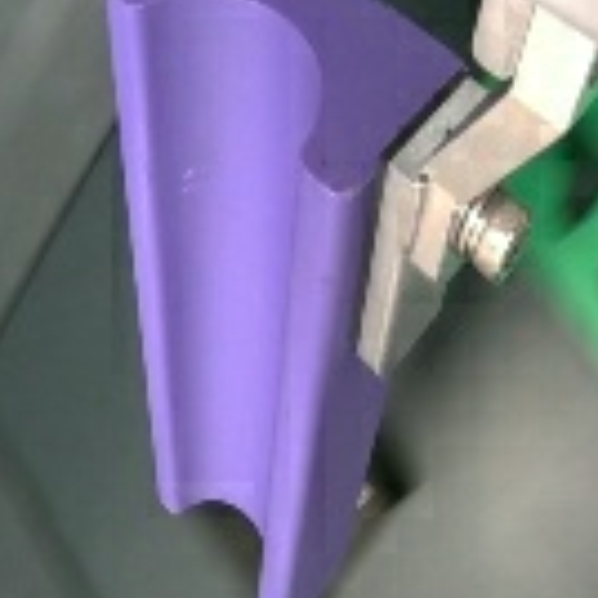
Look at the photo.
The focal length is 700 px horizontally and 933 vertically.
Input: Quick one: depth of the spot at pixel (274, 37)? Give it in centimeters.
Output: 13.7 cm
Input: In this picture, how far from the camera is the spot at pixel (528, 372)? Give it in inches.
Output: 16.1 in
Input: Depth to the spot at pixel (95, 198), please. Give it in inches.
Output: 20.3 in
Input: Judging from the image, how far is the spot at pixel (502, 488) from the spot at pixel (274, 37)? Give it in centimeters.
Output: 32.3 cm
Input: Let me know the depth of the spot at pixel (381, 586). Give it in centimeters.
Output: 43.3 cm
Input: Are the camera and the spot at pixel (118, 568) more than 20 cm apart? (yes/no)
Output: yes
